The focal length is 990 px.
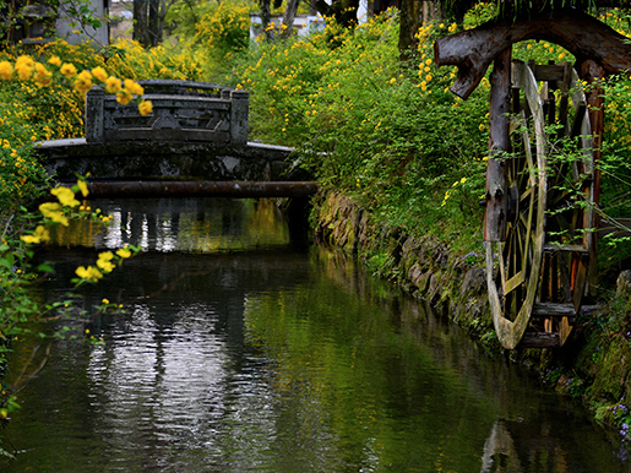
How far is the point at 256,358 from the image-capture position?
1022 cm

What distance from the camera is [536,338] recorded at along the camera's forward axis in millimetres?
8926

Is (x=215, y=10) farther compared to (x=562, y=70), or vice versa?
(x=215, y=10)

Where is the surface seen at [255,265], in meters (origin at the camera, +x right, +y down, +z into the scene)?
(-1.01, 0.49, 16.66)

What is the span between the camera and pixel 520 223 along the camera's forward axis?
31.8ft

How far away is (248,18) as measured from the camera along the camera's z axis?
125 feet

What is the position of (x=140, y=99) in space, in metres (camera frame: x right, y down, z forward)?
(-0.76, -0.59, 4.28)

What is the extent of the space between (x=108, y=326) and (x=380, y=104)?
215 inches

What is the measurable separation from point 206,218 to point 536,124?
15460mm

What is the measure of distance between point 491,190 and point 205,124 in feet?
35.6

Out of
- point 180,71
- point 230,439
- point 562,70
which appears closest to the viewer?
point 230,439

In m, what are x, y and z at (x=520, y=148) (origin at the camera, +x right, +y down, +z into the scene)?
(2.05, -0.88, 9.87)

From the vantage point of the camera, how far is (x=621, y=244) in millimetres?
9562

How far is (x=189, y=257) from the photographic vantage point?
17.3 metres

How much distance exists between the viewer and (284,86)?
22.0m

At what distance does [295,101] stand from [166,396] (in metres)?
12.8

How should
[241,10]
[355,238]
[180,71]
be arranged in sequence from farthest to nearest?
[241,10] > [180,71] > [355,238]

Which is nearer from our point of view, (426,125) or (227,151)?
(426,125)

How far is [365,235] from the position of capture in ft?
54.0

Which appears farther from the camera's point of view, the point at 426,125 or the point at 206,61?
the point at 206,61

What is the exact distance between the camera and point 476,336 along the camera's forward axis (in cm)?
1108

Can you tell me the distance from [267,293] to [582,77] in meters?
6.14

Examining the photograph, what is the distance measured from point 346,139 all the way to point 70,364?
8.38m
